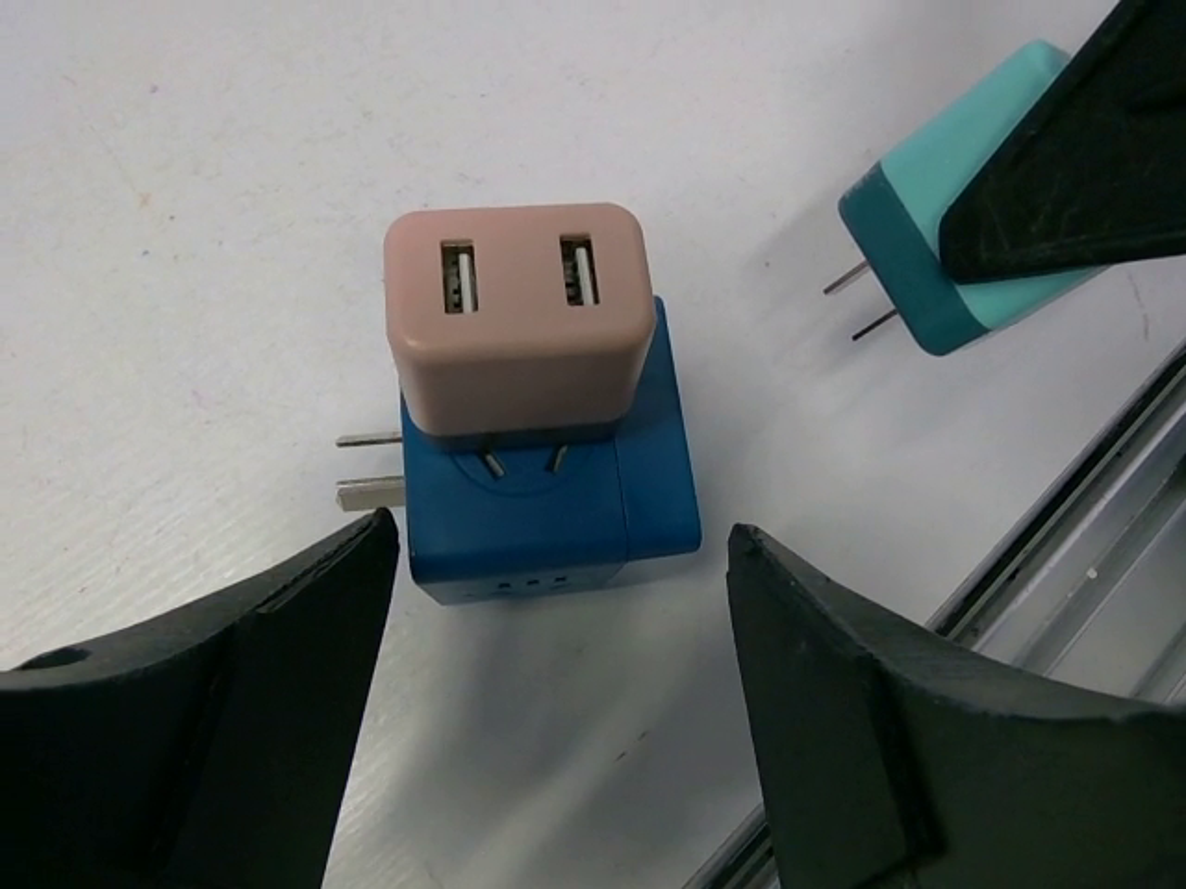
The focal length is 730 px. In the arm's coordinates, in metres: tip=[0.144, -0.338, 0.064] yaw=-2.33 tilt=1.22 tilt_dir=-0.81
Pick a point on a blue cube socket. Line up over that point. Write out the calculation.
Blue cube socket: at (516, 519)
Going straight down, the gripper lands at: (561, 535)
Error right in the picture ≈ -0.009 m
Error up in the picture ≈ 0.001 m
Picture right, in the arm's axes = (cos(yaw), sin(yaw)) = (cos(-2.33), sin(-2.33)) = (-0.688, -0.725)
Picture up, in the arm's axes = (-sin(yaw), cos(yaw)) = (0.725, -0.688)
Move = error right · picture right + error up · picture up = -0.009 · (-0.688, -0.725) + 0.001 · (0.725, -0.688) = (0.007, 0.006) m
New position = tip + move = (0.144, -0.338) + (0.007, 0.006) = (0.151, -0.332) m
Distance to move = √(0.007² + 0.006²) = 0.009 m
Lined up to begin with (within 0.02 m)? 0.009 < 0.02, so yes
